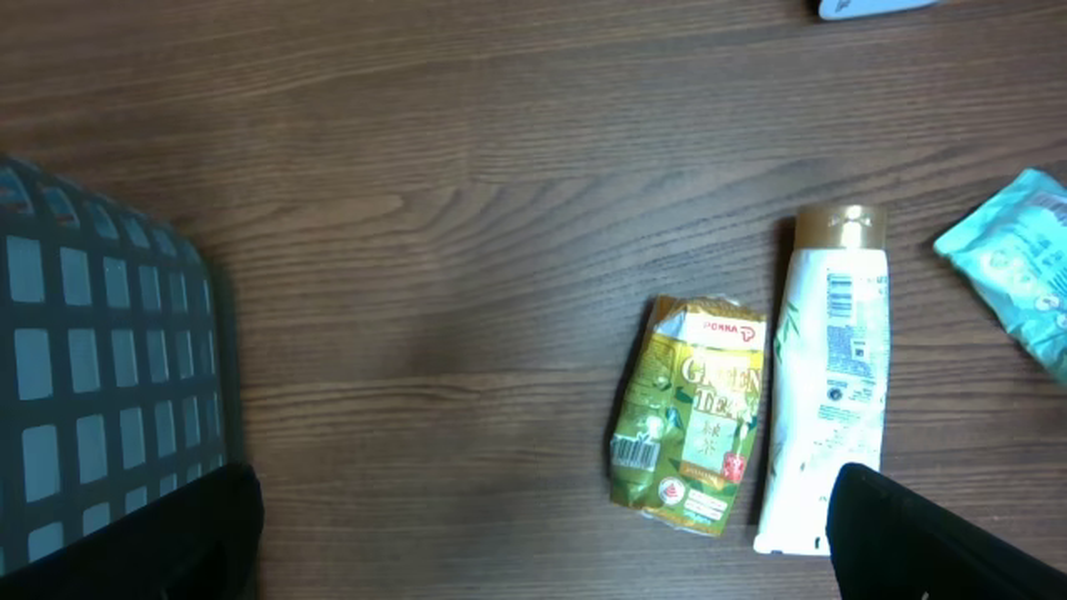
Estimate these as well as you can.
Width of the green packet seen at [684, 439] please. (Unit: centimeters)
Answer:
Somewhere near 7.4 cm.
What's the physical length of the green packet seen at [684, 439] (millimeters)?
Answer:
Roughly 128 mm.
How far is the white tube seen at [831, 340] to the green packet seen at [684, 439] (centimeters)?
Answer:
Approximately 10.0 cm.
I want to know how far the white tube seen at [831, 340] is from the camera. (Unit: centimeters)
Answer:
30.5 cm or so.
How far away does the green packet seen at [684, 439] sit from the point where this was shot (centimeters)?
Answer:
Somewhere near 31.0 cm.
